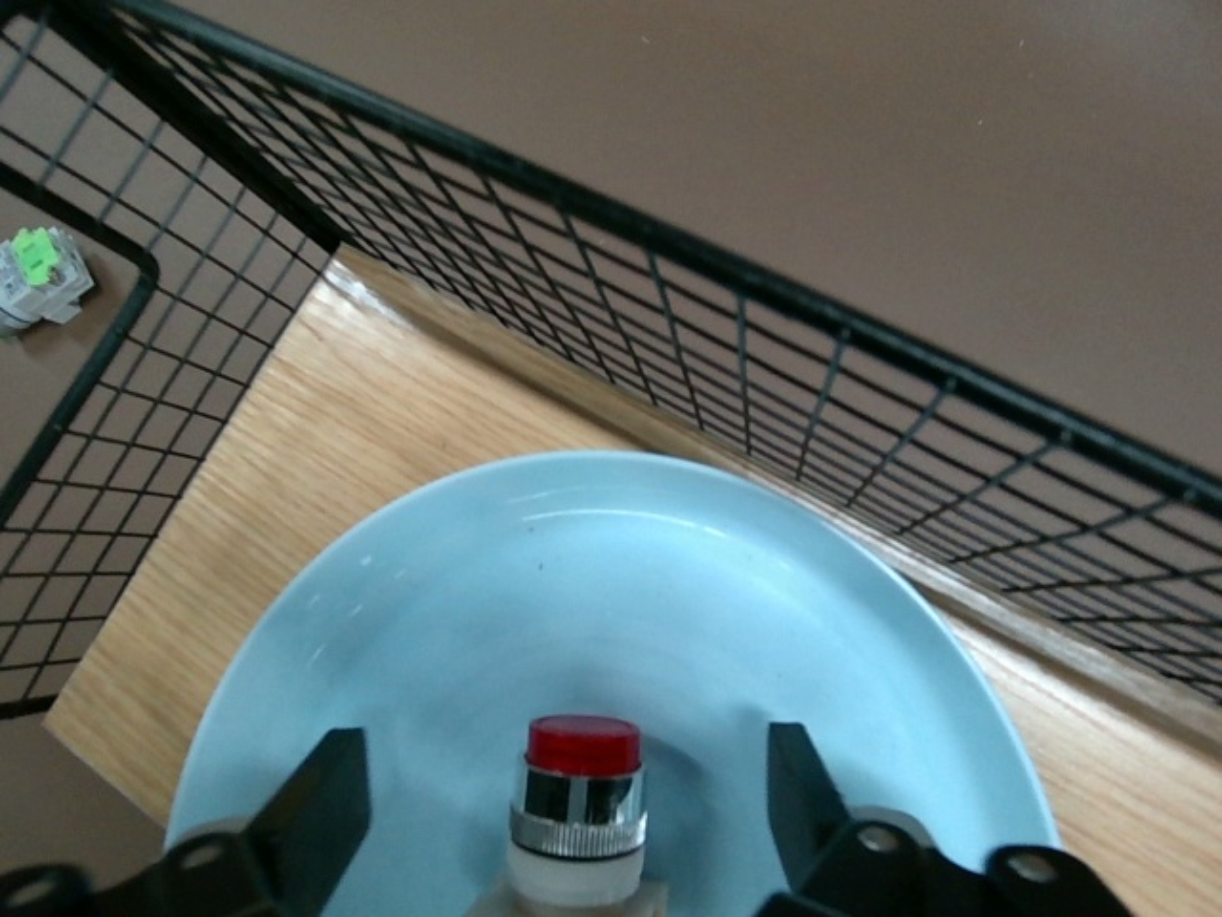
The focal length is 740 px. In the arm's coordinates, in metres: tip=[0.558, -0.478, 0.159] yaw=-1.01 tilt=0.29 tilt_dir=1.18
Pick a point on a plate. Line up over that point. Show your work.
Plate: pixel (652, 591)
Going straight down, the gripper lands at: (570, 746)
Error right in the picture ≈ 0.019 m
Error up in the picture ≈ 0.034 m
Picture right, in the arm's axes = (cos(yaw), sin(yaw)) = (cos(-1.01), sin(-1.01)) = (0.532, -0.847)
Picture up, in the arm's axes = (-sin(yaw), cos(yaw)) = (0.847, 0.532)
Move = error right × picture right + error up × picture up = 0.019 × (0.532, -0.847) + 0.034 × (0.847, 0.532) = (0.039, 0.002) m
Target = tip + move = (0.558, -0.478) + (0.039, 0.002) = (0.597, -0.476) m
Length of the move = √(0.039² + 0.002²) = 0.039 m
Lined up already (within 0.02 m)? 0.039 ≥ 0.02, so no
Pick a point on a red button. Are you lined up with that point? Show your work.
Red button: pixel (579, 746)
Going straight down, the gripper lands at: (570, 746)
Error right in the picture ≈ 0.008 m
Error up in the picture ≈ 0.005 m
Picture right, in the arm's axes = (cos(yaw), sin(yaw)) = (cos(-1.01), sin(-1.01)) = (0.532, -0.847)
Picture up, in the arm's axes = (-sin(yaw), cos(yaw)) = (0.847, 0.532)
Move = error right × picture right + error up × picture up = 0.008 × (0.532, -0.847) + 0.005 × (0.847, 0.532) = (0.008, -0.004) m
Target = tip + move = (0.558, -0.478) + (0.008, -0.004) = (0.566, -0.482) m
Length of the move = √(0.008² + (-0.004)²) = 0.009 m
Lined up (within 0.02 m)? 0.009 < 0.02, so yes
